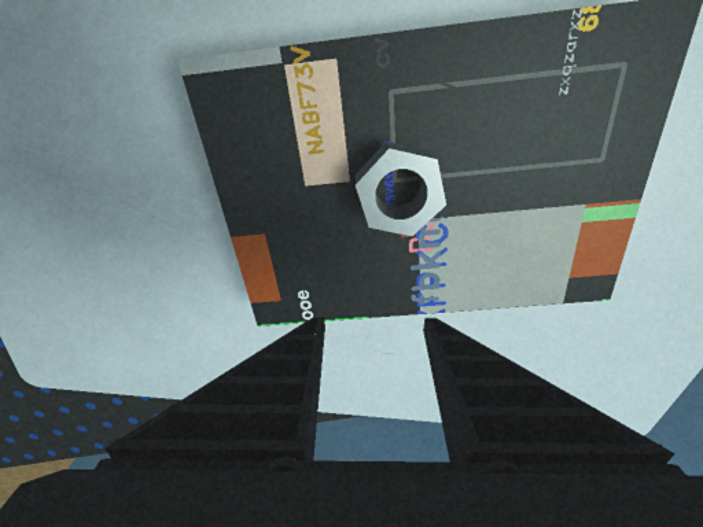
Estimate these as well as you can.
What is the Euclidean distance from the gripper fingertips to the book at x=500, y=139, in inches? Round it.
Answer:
4
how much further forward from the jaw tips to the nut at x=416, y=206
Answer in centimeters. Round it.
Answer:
6
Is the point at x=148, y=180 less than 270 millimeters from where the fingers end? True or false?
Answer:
true
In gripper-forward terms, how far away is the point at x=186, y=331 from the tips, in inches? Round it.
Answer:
4
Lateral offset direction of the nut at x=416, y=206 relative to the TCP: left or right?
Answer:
right
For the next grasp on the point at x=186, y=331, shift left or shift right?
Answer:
left
